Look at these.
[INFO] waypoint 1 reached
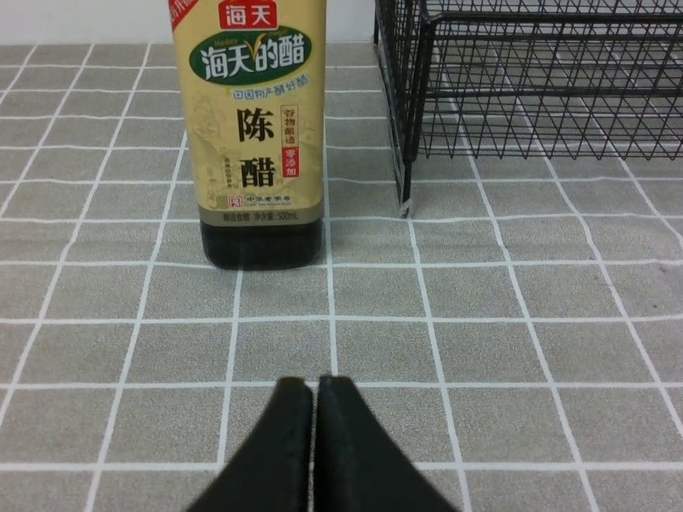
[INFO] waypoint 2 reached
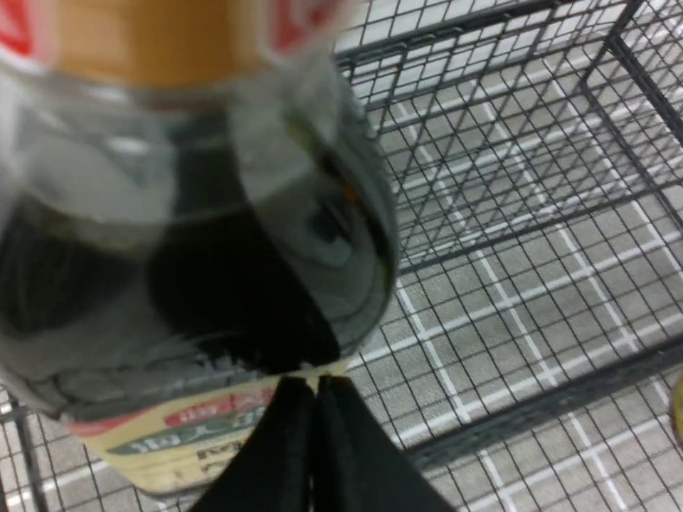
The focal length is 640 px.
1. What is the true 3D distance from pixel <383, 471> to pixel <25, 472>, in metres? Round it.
0.25 meters
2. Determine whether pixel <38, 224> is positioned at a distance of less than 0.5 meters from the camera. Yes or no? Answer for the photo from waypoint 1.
yes
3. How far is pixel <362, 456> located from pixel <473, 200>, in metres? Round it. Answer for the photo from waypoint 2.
0.29 meters
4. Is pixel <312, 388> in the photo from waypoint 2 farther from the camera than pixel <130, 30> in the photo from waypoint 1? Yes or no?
no
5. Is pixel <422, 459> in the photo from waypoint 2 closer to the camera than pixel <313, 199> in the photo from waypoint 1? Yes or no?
yes
